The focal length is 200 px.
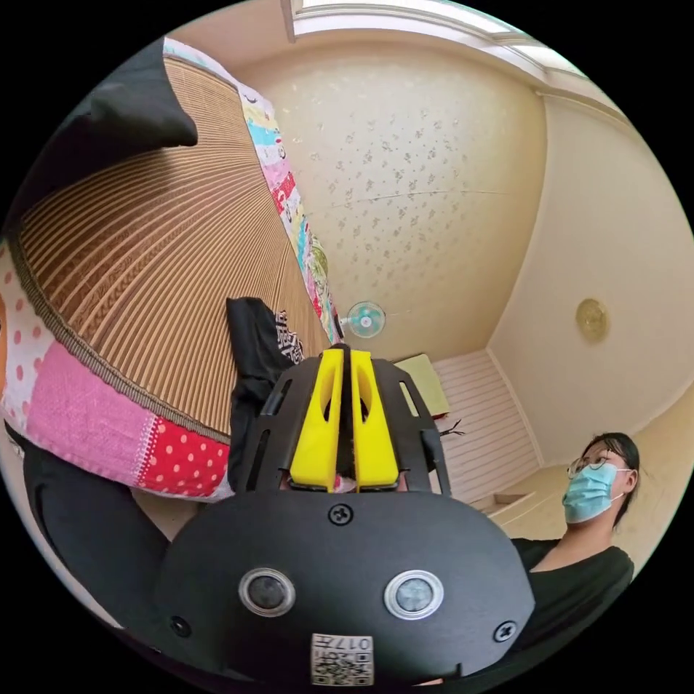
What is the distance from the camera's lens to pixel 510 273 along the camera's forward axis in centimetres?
256.0

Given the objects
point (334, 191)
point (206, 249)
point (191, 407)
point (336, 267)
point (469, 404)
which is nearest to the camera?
point (191, 407)

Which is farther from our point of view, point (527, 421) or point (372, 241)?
point (527, 421)

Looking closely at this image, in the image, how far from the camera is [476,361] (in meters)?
3.941

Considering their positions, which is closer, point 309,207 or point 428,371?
point 309,207

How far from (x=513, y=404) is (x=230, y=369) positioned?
476.4cm

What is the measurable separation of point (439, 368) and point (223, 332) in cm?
426.0

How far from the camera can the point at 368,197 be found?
5.660ft

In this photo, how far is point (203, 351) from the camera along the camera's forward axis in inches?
12.22

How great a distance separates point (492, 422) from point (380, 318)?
3047mm

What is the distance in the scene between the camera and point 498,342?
11.927ft

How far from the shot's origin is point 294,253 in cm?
117.6

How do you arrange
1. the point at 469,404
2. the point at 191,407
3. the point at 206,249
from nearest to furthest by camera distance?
1. the point at 191,407
2. the point at 206,249
3. the point at 469,404

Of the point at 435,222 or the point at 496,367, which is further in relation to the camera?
the point at 496,367

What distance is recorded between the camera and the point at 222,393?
1.088 feet

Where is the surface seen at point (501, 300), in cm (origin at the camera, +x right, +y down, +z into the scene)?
(272.9, -86.2, 297.2)

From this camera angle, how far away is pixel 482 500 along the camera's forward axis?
2436 millimetres

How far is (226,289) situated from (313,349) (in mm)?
752

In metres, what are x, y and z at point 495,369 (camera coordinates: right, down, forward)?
(3.230, 0.451, 3.763)

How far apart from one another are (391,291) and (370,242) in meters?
0.768

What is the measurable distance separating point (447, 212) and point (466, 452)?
371.1cm

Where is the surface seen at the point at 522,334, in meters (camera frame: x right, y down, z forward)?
(3.136, -0.266, 2.857)

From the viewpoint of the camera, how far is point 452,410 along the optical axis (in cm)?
347.0
